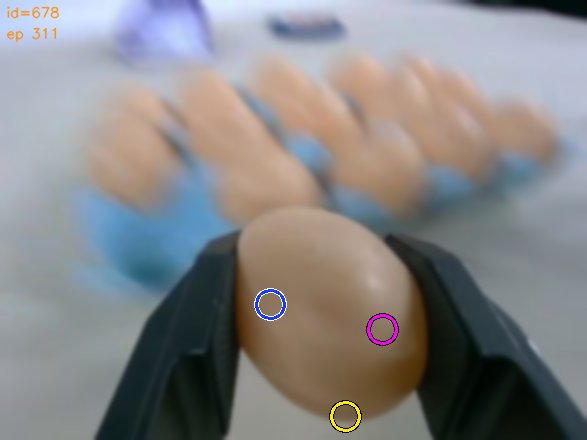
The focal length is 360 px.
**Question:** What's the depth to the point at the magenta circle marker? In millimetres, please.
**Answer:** Approx. 67 millimetres.

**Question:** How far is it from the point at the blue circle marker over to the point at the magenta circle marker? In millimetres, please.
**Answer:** Approx. 22 millimetres.

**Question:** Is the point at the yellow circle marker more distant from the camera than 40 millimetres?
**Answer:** Yes.

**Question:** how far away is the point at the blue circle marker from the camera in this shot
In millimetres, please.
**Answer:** Approx. 72 millimetres.

